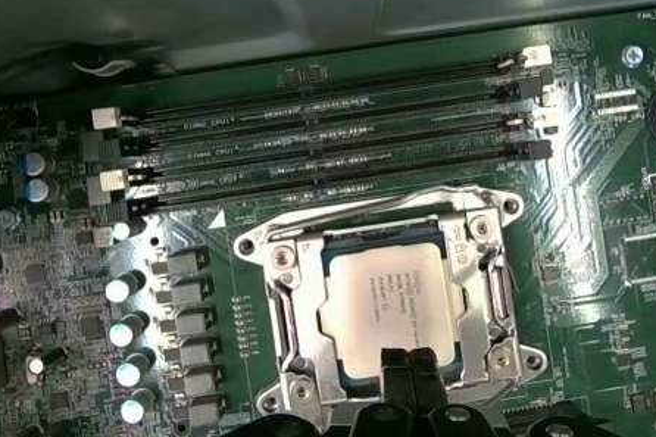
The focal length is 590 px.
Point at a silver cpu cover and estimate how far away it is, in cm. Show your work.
Pixel: (361, 281)
Endpoints: (272, 322), (511, 287)
Apparent size = sqrt((511 - 272)^2 + (322 - 287)^2) = 242 px
Real size: about 8.3 cm
Depth = focal length * real size / apparent size = 590 * 8.3 / 242 = 20.2 cm
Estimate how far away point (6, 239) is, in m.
0.20
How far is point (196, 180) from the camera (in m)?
0.20
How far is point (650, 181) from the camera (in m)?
0.21
